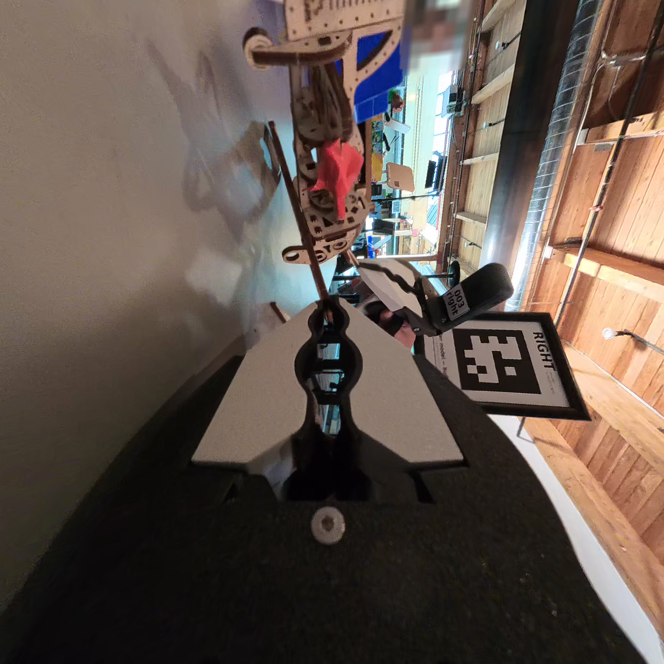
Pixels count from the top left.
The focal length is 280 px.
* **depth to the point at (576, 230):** 3.52 m.
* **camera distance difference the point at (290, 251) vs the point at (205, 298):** 0.06 m.
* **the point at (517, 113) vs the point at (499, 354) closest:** The point at (499, 354).
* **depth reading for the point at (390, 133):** 3.55 m.
